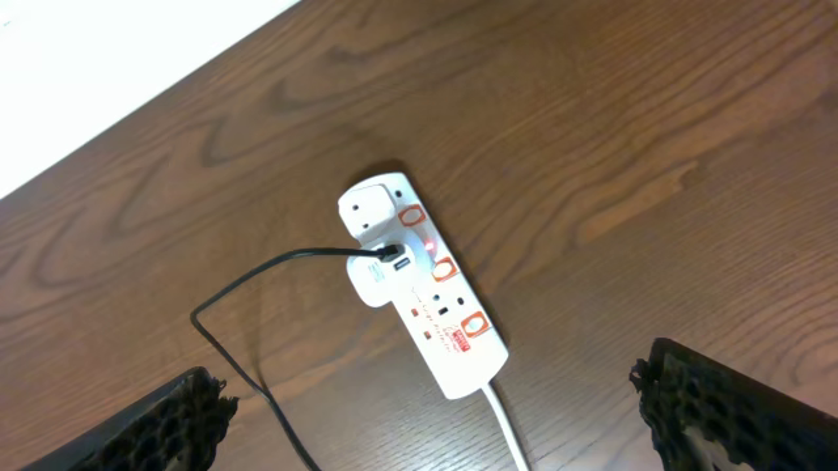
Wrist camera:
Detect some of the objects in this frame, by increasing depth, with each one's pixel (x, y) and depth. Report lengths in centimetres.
- white plug adapter: [375, 280], 35.0 cm
- white power strip: [439, 308], 37.1 cm

